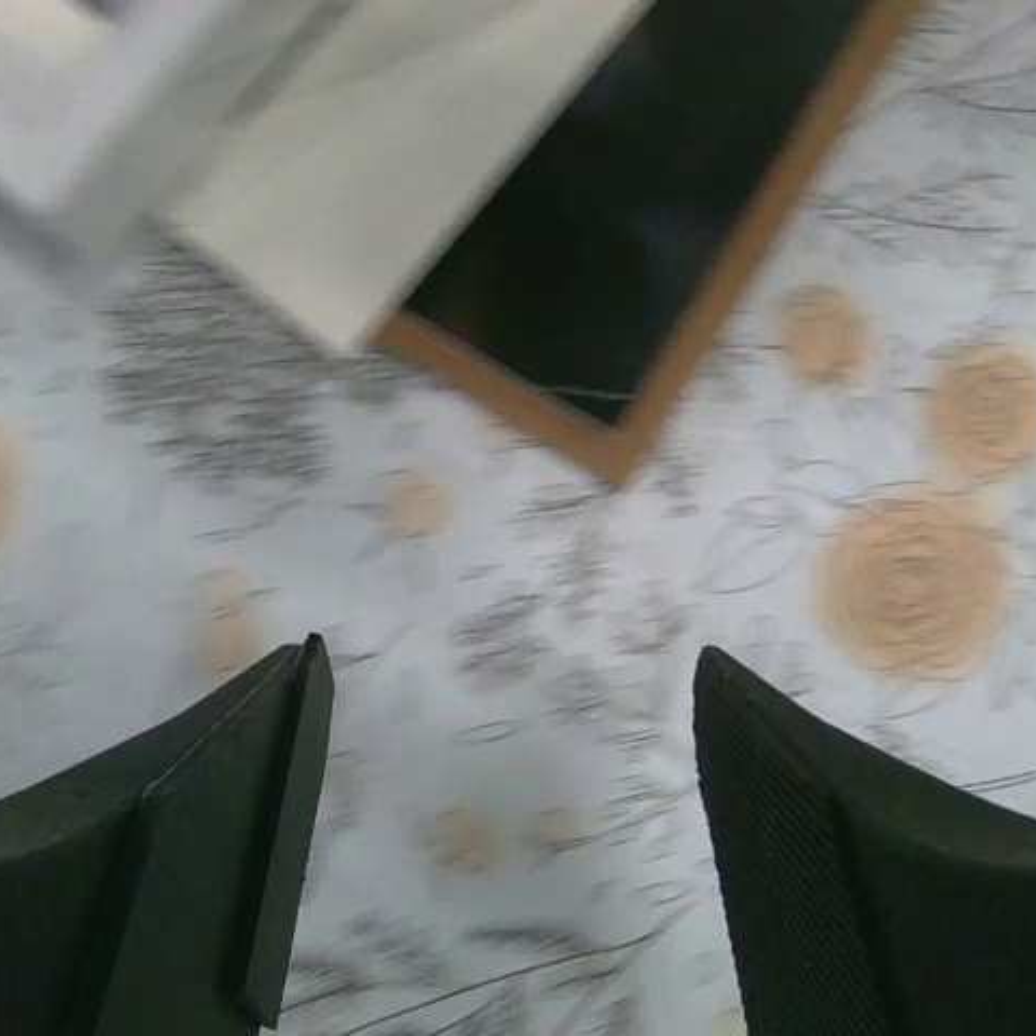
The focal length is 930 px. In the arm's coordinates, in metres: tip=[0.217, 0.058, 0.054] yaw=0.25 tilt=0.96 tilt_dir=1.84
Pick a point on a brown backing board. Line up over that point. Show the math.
Brown backing board: at (607, 443)
Spot straight below the gripper: (521, 637)
Offset right in the image ≈ 0.017 m
Offset up in the image ≈ 0.040 m
Image right, in the arm's axes = (cos(yaw), sin(yaw)) = (cos(0.25), sin(0.25)) = (0.969, 0.247)
Image up, in the arm's axes = (-sin(yaw), cos(yaw)) = (-0.247, 0.969)
Move = offset right × image right + offset up × image up = 0.017 × (0.969, 0.247) + 0.040 × (-0.247, 0.969) = (0.007, 0.043) m
Goal = tip + move = (0.217, 0.058) + (0.007, 0.043) = (0.224, 0.101) m
Length of the move = √(0.007² + 0.043²) = 0.044 m
Already lined up (within 0.02 m)? 0.044 ≥ 0.02, so no
